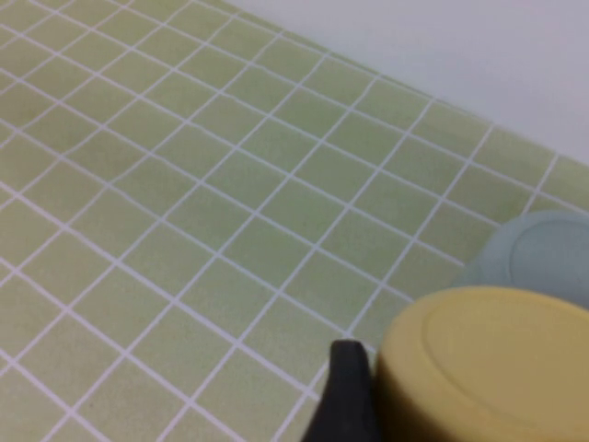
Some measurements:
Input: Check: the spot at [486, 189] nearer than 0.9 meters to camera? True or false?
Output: True
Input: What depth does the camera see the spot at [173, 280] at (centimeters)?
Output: Maybe 35.8 centimeters.
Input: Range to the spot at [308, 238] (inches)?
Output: The spot at [308, 238] sits about 14.7 inches away.
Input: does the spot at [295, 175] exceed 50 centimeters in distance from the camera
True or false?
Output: False
